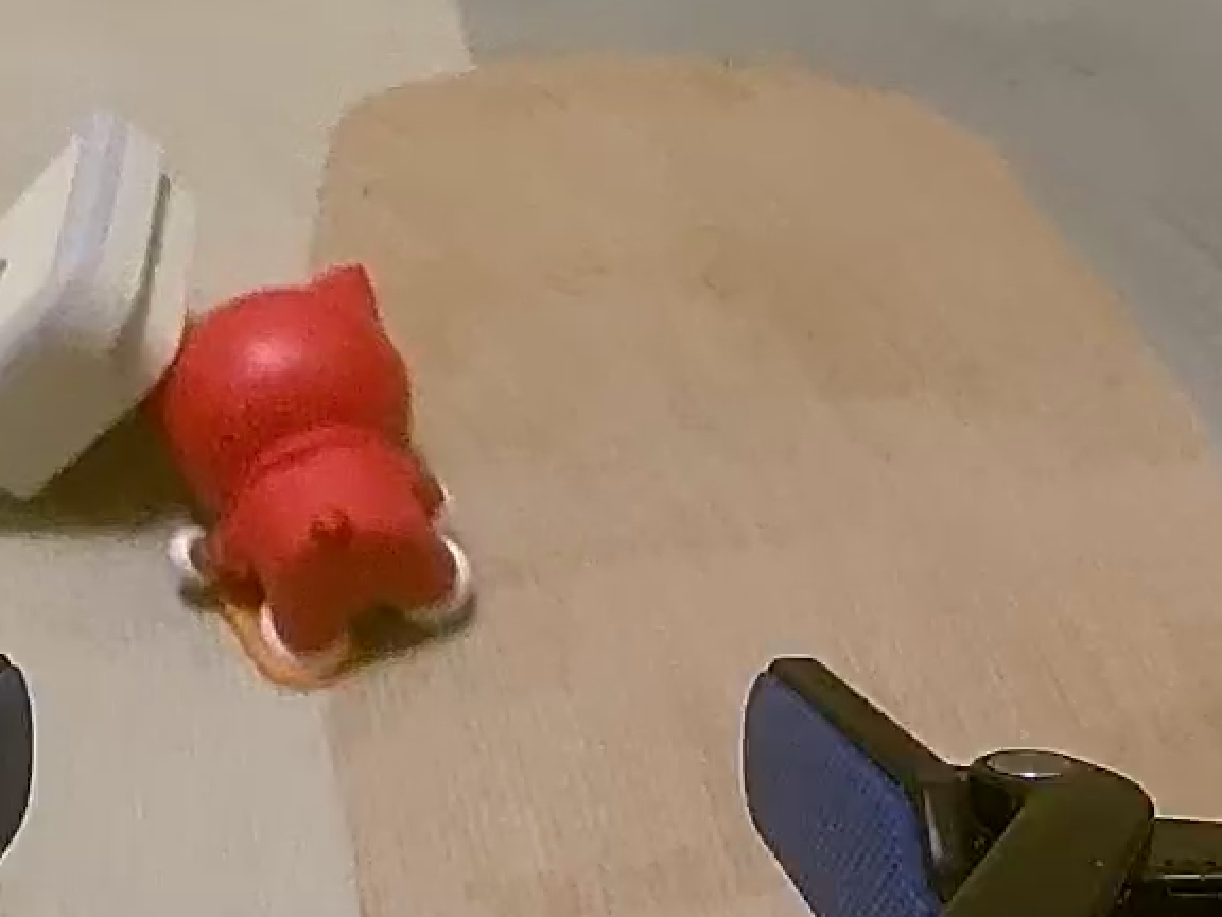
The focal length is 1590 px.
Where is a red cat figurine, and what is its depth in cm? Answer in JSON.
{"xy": [281, 404], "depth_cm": 27.1}
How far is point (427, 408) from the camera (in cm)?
31.7
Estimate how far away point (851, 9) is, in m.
0.43
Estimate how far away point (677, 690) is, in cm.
26.3
